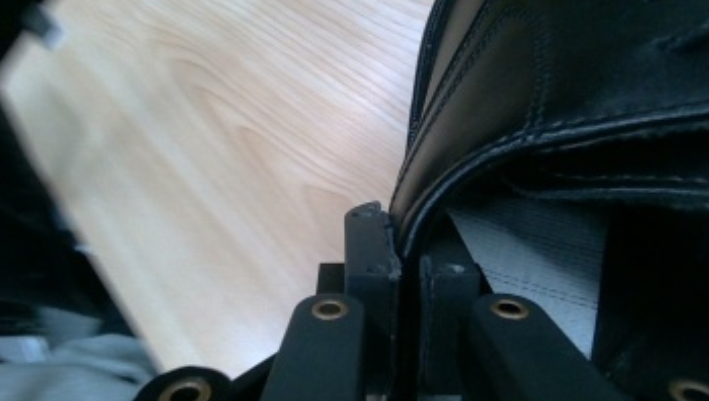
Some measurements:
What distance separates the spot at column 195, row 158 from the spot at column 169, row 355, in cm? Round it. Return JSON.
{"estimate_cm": 11}
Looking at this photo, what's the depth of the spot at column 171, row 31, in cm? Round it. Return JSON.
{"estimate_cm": 30}
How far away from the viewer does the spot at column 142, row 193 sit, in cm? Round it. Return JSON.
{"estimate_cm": 28}
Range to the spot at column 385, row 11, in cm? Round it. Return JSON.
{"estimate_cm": 23}
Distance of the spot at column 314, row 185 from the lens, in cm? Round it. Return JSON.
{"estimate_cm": 22}
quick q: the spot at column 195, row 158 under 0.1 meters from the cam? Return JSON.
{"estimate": false}
